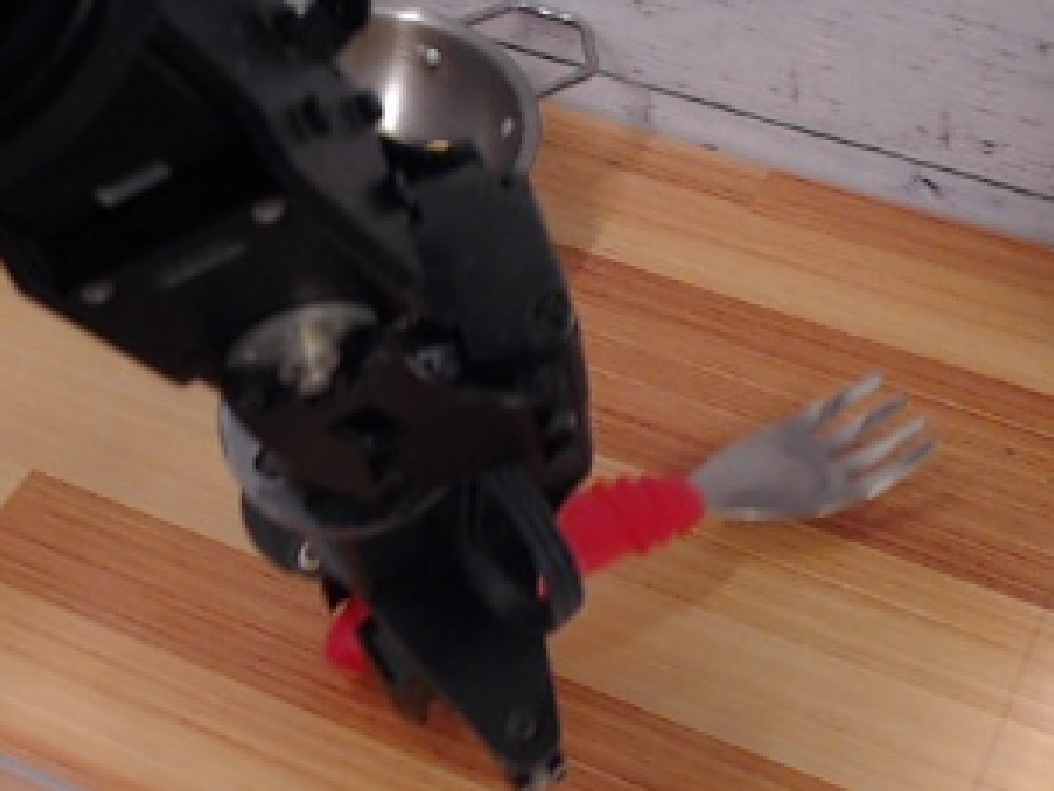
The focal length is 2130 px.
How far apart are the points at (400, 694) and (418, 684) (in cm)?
0.4
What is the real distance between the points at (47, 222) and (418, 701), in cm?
16.7
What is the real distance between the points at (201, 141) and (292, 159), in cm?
1.0
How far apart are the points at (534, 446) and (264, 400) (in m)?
0.053
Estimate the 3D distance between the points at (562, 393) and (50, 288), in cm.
8.7
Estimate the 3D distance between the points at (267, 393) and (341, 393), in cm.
1.1
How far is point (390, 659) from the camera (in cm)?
36.8
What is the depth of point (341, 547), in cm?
31.7
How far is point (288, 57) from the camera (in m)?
0.237
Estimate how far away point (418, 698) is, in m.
0.370
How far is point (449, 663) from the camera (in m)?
0.352
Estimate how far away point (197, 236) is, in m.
0.229
